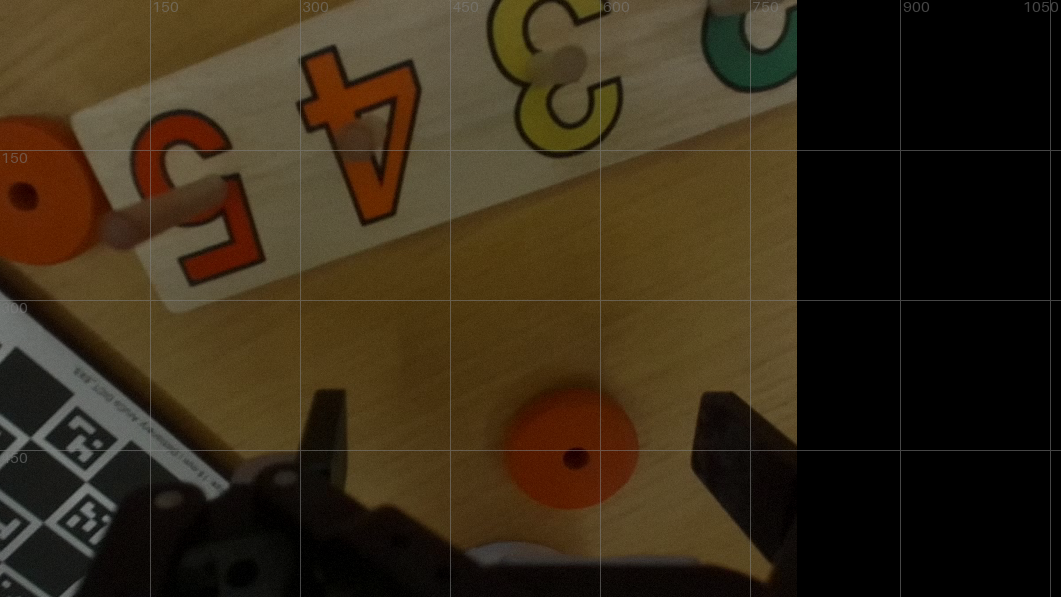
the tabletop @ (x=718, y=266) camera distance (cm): 18
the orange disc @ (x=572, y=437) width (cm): 4
